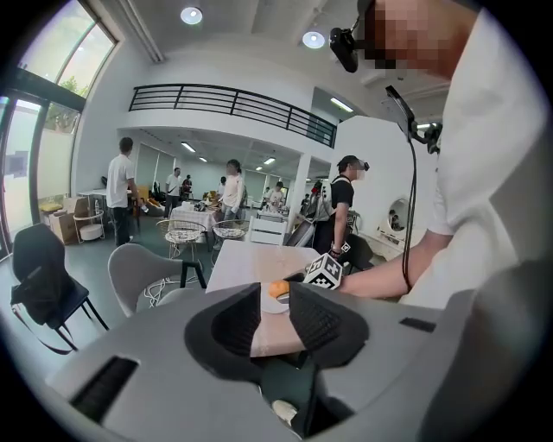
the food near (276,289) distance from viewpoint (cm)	37.2
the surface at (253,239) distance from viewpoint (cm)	127.5
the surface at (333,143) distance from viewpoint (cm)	354.8
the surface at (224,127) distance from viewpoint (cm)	261.1
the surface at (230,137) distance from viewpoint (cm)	319.3
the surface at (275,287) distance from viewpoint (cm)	37.9
